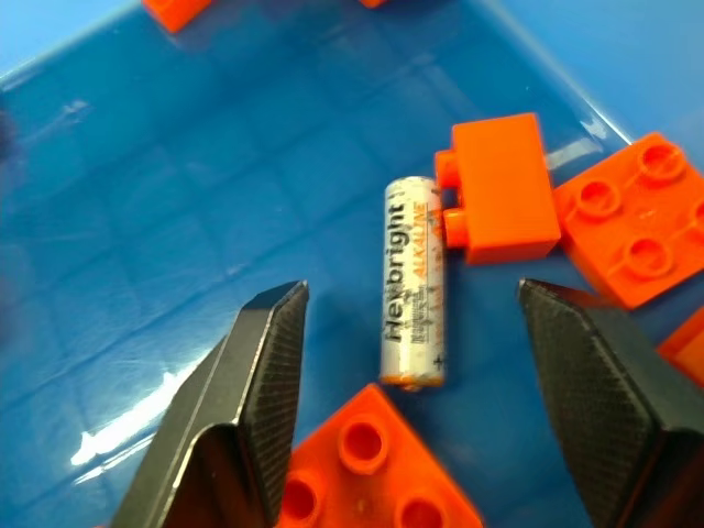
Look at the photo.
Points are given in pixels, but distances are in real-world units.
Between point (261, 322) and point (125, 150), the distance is 0.108 metres.
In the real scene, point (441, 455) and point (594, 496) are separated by 0.036 metres, point to point.
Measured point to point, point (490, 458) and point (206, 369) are 0.067 metres apart.
